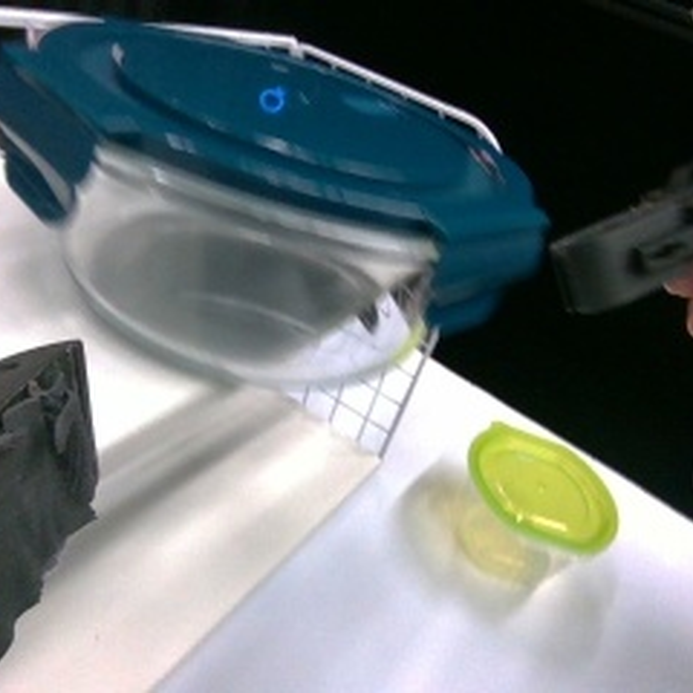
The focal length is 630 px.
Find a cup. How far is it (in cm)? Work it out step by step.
Pixel: (535, 489)
Endpoints: (467, 492), (611, 536)
Size in the image = sqrt((611 - 467)^2 + (536 - 492)^2) = 151 px
Real size ≈ 9.4 cm
Depth = focal length * real size / size in the image = 630 * 9.4 / 151 = 39.2 cm
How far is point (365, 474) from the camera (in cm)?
43.7
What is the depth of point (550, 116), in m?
1.12
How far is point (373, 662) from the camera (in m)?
0.34
